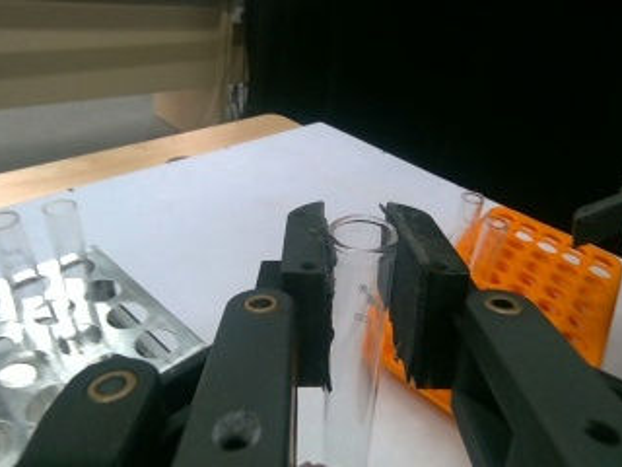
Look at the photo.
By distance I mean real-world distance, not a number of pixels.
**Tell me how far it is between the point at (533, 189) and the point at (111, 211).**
~101.4 cm

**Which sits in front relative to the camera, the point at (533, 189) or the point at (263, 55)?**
the point at (533, 189)

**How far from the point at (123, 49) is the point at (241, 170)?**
~135.6 cm

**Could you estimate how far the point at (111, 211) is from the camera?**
~40.4 cm

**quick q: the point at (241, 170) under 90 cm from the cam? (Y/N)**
Y

